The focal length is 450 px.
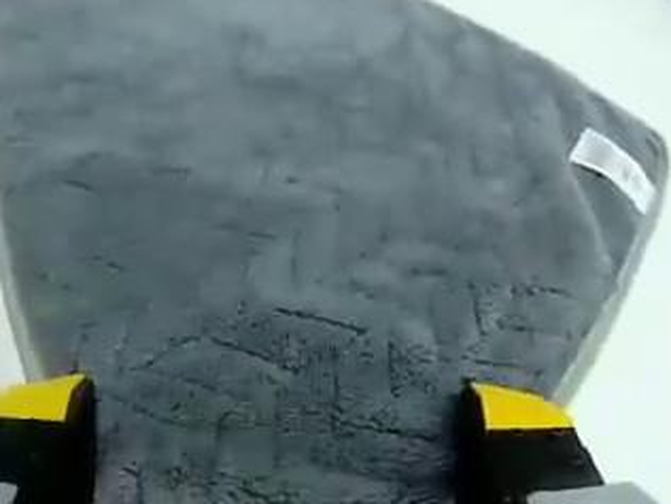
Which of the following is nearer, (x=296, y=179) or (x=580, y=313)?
(x=580, y=313)

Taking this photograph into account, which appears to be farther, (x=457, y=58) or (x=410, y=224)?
(x=457, y=58)

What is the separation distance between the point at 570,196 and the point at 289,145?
133mm

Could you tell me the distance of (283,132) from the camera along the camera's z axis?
19.4cm

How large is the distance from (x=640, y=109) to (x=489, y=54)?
126mm

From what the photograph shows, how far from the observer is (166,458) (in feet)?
0.35

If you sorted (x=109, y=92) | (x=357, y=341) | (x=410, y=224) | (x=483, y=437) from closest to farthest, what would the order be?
(x=483, y=437) → (x=357, y=341) → (x=410, y=224) → (x=109, y=92)

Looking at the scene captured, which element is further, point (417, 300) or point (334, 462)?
point (417, 300)

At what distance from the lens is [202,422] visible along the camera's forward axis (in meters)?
0.12

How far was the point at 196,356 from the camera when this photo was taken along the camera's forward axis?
0.418ft

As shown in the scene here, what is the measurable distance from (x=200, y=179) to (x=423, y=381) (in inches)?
4.45

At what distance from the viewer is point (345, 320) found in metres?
0.14

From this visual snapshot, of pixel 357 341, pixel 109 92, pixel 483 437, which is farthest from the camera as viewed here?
pixel 109 92

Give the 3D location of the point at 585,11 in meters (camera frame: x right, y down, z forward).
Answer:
(0.294, -0.248, 0.395)

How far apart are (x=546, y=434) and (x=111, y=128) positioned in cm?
20.6

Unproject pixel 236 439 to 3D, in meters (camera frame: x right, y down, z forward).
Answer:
(-0.025, 0.052, 0.114)

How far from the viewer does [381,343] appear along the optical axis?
13.8 centimetres

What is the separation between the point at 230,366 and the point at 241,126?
11.4 centimetres

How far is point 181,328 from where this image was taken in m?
0.13

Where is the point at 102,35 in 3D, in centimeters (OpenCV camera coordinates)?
(-15.3, -14.2, 24.4)

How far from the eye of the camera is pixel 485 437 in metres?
0.09

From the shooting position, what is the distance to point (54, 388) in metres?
0.09
